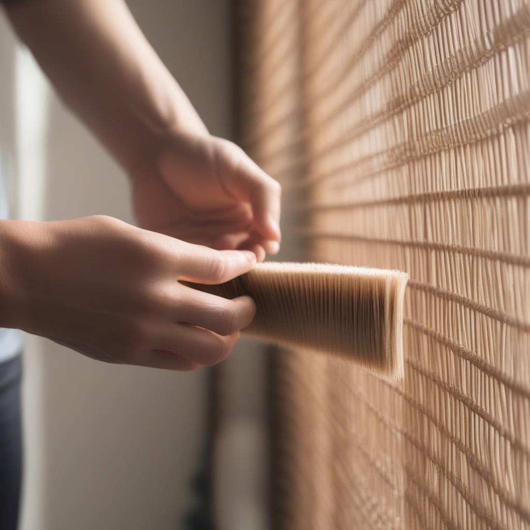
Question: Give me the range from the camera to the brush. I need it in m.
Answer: ~0.565 metres

